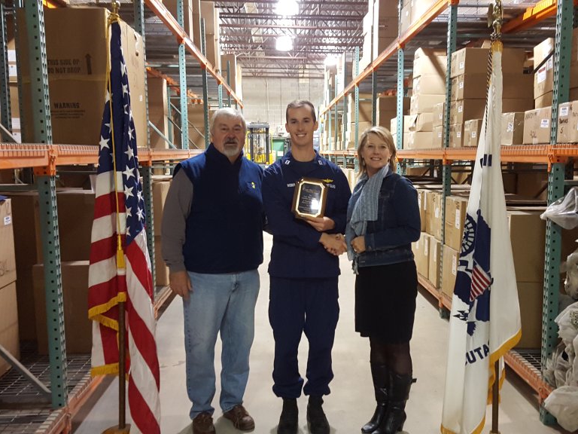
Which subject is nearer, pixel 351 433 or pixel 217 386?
pixel 351 433

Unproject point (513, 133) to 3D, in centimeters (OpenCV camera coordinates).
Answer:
(167, -62, 364)

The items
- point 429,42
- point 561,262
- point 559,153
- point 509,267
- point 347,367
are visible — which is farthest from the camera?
point 429,42

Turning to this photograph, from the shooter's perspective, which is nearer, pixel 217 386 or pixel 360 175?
pixel 360 175

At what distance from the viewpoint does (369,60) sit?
25.6 feet

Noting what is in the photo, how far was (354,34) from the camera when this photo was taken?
1849cm

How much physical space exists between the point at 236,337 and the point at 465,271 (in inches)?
57.6

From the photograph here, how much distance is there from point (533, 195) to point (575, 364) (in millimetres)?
3216

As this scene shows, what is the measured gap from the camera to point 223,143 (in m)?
2.91

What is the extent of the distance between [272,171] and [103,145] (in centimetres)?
89

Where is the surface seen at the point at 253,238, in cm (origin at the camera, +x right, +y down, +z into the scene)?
(-21, 13, 299)

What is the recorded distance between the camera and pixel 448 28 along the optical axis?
4.44m

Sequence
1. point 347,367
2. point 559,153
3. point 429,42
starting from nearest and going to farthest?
point 559,153 < point 347,367 < point 429,42

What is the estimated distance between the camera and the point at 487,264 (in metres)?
2.21

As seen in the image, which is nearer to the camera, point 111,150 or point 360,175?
point 111,150

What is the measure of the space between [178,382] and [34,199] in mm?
1674

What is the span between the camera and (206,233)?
2.89 meters

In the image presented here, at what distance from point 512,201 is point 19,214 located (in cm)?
388

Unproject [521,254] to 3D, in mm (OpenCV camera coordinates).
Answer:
(1637, 262, 3442)

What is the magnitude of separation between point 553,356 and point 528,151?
1.30 metres

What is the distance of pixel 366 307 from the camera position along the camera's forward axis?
9.13 feet

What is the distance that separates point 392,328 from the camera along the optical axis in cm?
273

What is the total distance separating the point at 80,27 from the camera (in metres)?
3.22
